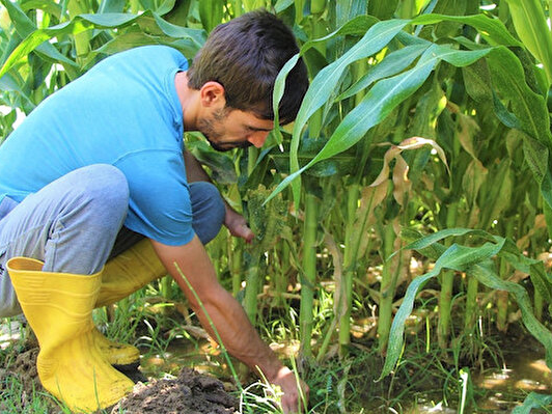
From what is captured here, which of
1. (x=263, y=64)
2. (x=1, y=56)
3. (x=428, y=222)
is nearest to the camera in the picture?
(x=263, y=64)

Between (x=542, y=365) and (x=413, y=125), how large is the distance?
991 millimetres

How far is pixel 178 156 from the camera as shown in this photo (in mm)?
1878

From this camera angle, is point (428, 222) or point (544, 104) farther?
point (428, 222)

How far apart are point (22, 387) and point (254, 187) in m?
0.90

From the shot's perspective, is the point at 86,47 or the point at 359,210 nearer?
the point at 359,210

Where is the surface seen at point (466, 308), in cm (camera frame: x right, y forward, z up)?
(65, 247, -35)

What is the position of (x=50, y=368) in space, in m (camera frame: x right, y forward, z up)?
(-0.62, 2.02, -0.45)

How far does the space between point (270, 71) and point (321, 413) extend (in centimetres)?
98

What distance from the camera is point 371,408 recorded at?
2178 mm

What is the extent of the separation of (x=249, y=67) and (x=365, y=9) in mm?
334

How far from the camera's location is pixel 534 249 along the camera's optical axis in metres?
2.67

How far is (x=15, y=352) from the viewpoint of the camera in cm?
239

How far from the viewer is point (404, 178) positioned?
1982mm

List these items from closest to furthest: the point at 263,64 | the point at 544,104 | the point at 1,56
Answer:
the point at 544,104
the point at 263,64
the point at 1,56

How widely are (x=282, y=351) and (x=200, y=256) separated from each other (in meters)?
0.76

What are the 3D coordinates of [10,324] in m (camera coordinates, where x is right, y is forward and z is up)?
(-0.95, 2.62, -0.42)

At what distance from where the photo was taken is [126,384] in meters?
2.03

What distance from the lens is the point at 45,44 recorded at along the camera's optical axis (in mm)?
2404

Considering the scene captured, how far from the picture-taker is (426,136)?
2110mm

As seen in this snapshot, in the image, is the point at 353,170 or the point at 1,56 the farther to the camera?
the point at 1,56

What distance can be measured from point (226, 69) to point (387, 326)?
38.5 inches

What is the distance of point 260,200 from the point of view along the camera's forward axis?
2.17 m
